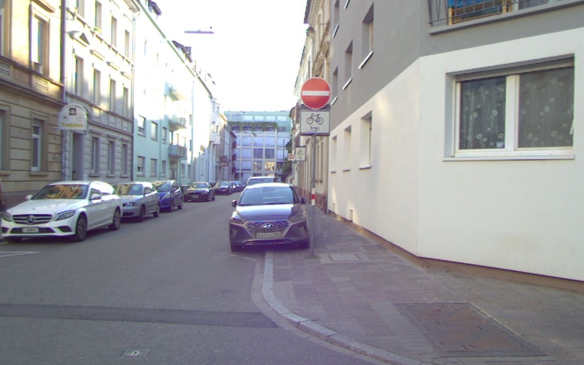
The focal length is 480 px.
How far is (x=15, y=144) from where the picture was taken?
1716 centimetres

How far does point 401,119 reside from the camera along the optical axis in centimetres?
875

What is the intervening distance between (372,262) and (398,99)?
2964 millimetres

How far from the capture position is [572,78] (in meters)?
6.44

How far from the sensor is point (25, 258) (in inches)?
338

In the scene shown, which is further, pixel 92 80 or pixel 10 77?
pixel 92 80

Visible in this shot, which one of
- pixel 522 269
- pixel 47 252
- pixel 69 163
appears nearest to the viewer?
pixel 522 269

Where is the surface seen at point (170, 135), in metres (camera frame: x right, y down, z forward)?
(-11.39, -4.20, 44.18)

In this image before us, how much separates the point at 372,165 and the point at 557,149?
478cm

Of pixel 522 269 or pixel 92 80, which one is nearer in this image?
pixel 522 269

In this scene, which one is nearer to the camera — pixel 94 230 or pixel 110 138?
pixel 94 230

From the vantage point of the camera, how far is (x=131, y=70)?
103ft

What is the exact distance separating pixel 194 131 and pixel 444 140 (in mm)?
51797

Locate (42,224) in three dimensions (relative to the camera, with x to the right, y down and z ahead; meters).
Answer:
(-5.75, 0.93, 10.79)

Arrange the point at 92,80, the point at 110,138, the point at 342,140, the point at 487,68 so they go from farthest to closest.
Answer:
the point at 110,138, the point at 92,80, the point at 342,140, the point at 487,68

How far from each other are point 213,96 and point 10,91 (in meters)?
53.6

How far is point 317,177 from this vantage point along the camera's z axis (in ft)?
84.7

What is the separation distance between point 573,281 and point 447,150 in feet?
8.35

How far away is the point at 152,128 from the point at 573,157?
116ft

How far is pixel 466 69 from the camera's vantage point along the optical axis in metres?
7.69

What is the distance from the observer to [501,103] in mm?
7368

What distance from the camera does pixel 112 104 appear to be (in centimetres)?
2779

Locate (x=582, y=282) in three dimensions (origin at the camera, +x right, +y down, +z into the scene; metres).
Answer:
(3.80, 1.26, 6.45)
